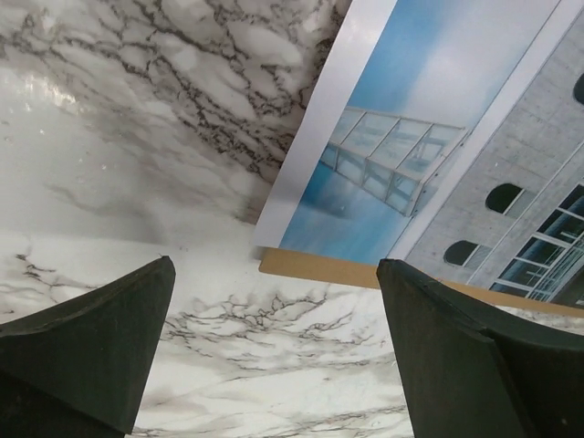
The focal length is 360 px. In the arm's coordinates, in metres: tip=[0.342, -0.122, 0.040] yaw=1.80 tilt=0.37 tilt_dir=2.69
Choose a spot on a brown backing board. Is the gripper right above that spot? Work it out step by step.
Brown backing board: at (278, 262)
Where the gripper would land: (271, 244)
Error right in the picture ≈ 0.004 m
Error up in the picture ≈ -0.013 m
Picture right, in the arm's axes = (cos(yaw), sin(yaw)) = (cos(1.80), sin(1.80)) = (-0.227, 0.974)
Picture up, in the arm's axes = (-sin(yaw), cos(yaw)) = (-0.974, -0.227)
Move = error right × picture right + error up × picture up = 0.004 × (-0.227, 0.974) + (-0.013) × (-0.974, -0.227) = (0.012, 0.007) m
Target = tip + move = (0.342, -0.122) + (0.012, 0.007) = (0.354, -0.115) m
Length of the move = √(0.012² + 0.007²) = 0.014 m
Lined up (within 0.02 m)? 0.014 < 0.02, so yes
